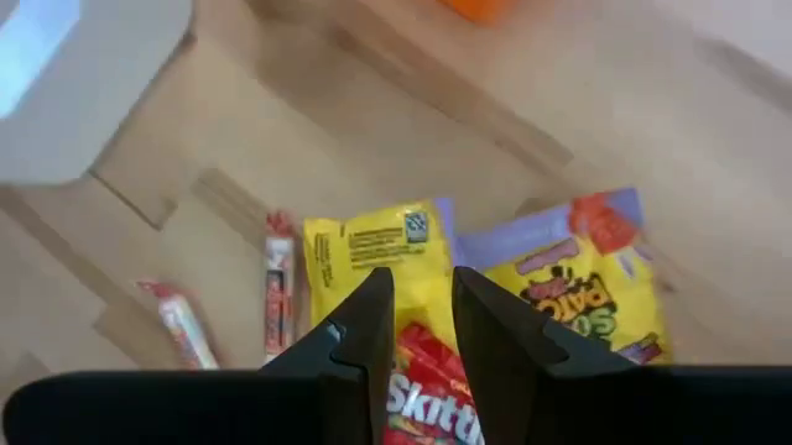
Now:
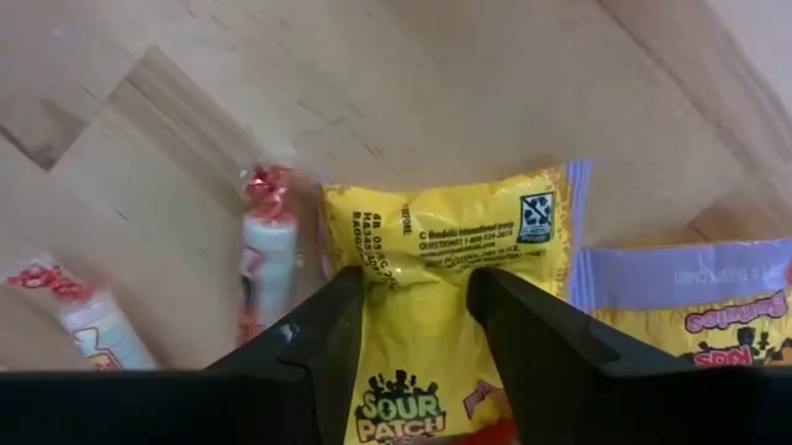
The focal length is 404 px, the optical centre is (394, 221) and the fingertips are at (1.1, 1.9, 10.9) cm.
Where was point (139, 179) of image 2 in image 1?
[204, 230]
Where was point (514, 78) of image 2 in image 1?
[392, 150]
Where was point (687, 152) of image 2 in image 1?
[500, 169]
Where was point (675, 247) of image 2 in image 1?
[501, 224]
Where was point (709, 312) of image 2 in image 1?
[528, 259]
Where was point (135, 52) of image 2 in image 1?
[203, 165]
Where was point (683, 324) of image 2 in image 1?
[515, 270]
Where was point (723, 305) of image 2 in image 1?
[535, 253]
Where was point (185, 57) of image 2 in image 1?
[227, 165]
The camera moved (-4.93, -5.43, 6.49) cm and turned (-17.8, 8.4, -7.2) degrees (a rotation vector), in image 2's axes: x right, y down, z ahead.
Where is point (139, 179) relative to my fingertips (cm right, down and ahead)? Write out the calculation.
Same point in image 1: (204, 230)
Lens distortion: small
With the camera's turn undone = (204, 230) rotated by (17.8, -8.4, 7.2) degrees = (121, 64)
Parallax in y = 64 - 179 = -115 px
Pixels from centre = 64 - 221 = -157 px
Depth = (focal length · move down - pixels from centre · move ahead) / parallax = (404 · (-5.43) - (-157) · 6.49) / (-115) = (-2193.72 - (-1018.93)) / (-115) = -1174.79 / (-115) = 10.2 cm
Right of the camera = (x - centre x) · depth / focal length = (139 - 394) · 10.2 / 404 = -6.4 cm
Down from the camera = (y - centre y) · depth / focal length = (179 - 221) · 10.2 / 404 = -1.1 cm
From the fingertips = (right, down, depth) - fingertips = (-6.4, -1.1, 10.2) - (1.1, 1.9, 10.9) = (-7.5, -3.0, -0.7) cm
Would the fingertips close on that exact spot? no
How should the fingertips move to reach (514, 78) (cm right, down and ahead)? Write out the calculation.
Same point in image 1: (392, 150)
Lens distortion: small
With the camera's turn undone = (392, 150) rotated by (17.8, -8.4, 7.2) degrees = (347, 3)
Parallax in x = 347 - 514 = -167 px
Pixels from centre = 347 - 394 = -47 px
Depth = (focal length · move right - pixels from centre · move ahead) / parallax = (404 · (-4.93) - (-47) · 6.49) / (-167) = (-1991.72 - (-305.03)) / (-167) = -1686.69 / (-167) = 10.1 cm
Right of the camera = (x - centre x) · depth / focal length = (514 - 394) · 10.1 / 404 = 3.0 cm
Down from the camera = (y - centre y) · depth / focal length = (78 - 221) · 10.1 / 404 = -3.6 cm
From the fingertips = (right, down, depth) - fingertips = (3.0, -3.6, 10.1) - (1.1, 1.9, 10.9) = (1.9, -5.5, -0.8) cm
Would the fingertips close on that exact spot? no
